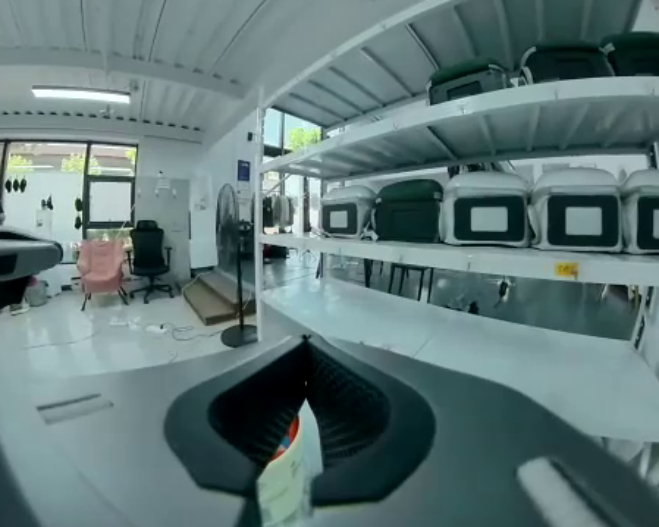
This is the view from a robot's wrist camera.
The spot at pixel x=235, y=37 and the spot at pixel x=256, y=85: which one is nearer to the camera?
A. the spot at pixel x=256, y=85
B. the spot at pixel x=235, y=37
B
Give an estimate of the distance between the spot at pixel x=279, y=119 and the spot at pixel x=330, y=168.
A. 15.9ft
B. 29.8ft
A
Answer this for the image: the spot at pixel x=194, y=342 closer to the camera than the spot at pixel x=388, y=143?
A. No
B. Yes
A
